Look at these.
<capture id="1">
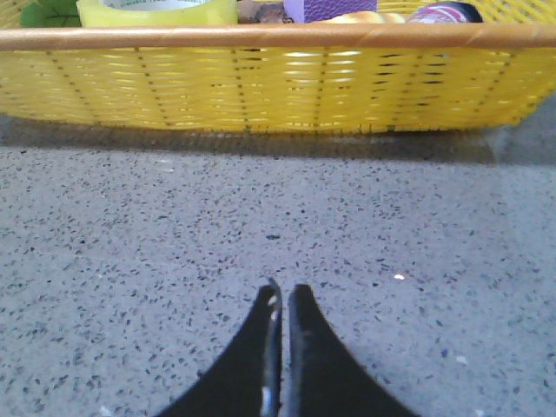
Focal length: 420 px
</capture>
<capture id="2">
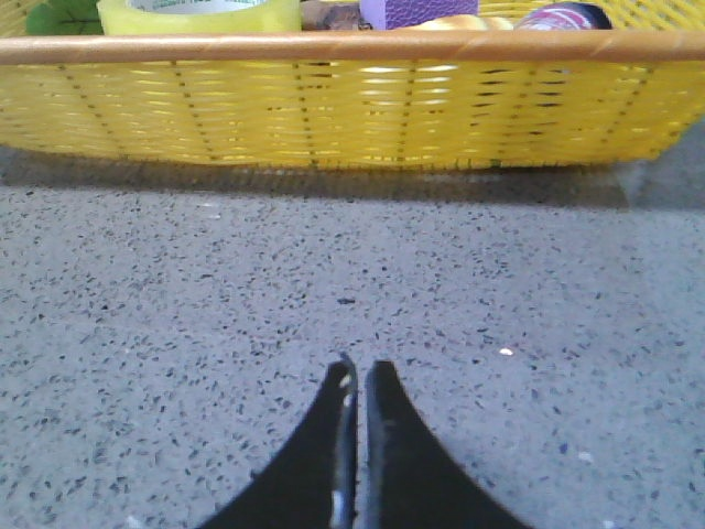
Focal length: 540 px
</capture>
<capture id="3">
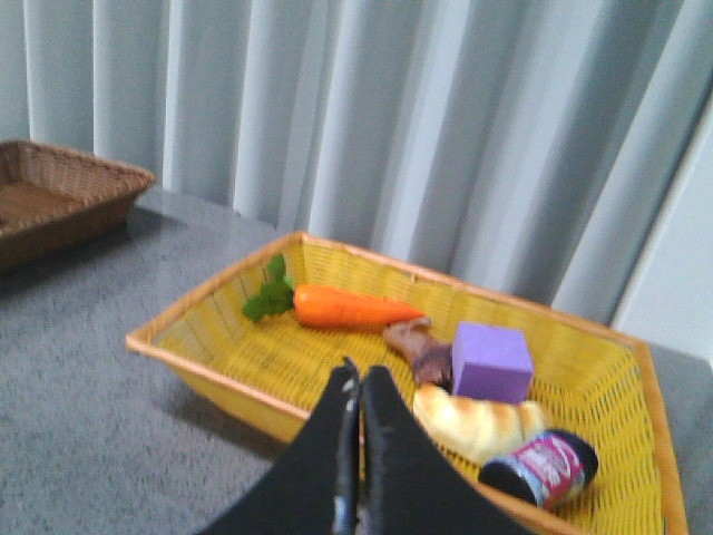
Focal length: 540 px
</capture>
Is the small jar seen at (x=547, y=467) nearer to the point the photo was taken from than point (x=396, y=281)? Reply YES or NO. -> YES.
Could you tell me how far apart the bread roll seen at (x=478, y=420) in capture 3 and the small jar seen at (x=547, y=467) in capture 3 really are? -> 6.6 cm.
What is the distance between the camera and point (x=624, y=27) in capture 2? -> 30.4 cm.
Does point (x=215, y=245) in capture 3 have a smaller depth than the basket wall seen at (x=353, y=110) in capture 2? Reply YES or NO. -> NO.
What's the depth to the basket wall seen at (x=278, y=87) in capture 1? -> 21.2 cm.
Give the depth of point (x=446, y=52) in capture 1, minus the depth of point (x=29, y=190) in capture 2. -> -7.1 cm.
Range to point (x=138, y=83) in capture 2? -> 20.9 cm.
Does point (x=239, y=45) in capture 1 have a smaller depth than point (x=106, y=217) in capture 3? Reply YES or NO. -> YES.
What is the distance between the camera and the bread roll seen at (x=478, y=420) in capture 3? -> 42.7 cm.
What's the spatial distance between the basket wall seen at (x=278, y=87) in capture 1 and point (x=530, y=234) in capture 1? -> 13.6 cm.
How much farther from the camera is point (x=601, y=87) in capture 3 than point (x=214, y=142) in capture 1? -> 38.9 cm.
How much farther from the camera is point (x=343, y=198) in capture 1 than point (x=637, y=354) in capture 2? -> 4.0 cm.
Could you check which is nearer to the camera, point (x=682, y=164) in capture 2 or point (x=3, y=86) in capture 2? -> Point (x=3, y=86) in capture 2.
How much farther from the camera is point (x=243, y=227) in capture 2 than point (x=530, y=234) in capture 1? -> 3.7 cm.
